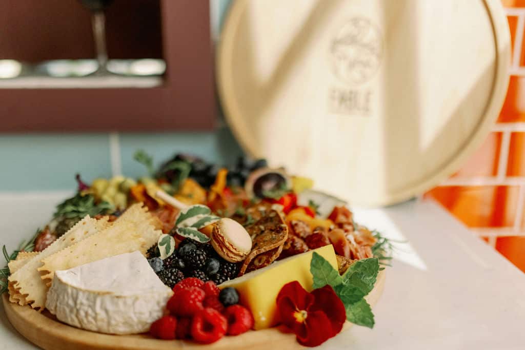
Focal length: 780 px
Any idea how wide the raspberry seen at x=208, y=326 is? 25 mm
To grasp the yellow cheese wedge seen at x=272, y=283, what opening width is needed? 43 mm
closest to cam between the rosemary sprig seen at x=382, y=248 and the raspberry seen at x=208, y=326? the raspberry
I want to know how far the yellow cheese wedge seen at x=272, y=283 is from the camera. 611 mm
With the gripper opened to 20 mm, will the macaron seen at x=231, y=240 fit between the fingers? no
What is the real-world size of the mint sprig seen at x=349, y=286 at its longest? 73 mm
